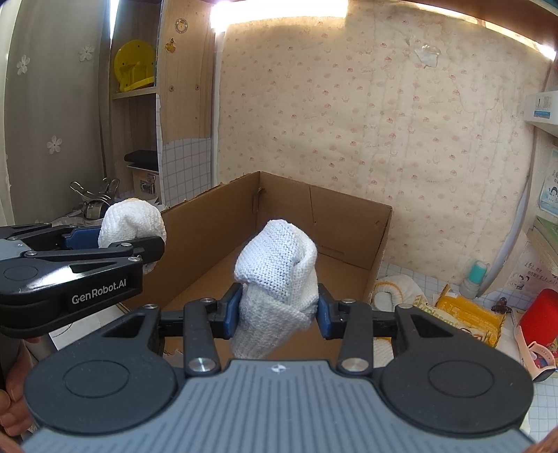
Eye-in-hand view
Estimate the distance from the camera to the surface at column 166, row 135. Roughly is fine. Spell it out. forty-two centimetres
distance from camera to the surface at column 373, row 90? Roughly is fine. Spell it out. thirty-four centimetres
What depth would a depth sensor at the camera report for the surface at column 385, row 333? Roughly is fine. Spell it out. nine centimetres
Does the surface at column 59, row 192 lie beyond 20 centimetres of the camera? yes
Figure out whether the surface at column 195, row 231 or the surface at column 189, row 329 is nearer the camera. the surface at column 189, row 329
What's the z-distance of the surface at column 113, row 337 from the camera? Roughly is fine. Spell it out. six centimetres
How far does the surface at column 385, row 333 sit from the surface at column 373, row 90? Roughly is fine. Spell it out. thirty-seven centimetres
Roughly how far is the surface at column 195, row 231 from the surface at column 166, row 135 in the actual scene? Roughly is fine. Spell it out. twenty-one centimetres
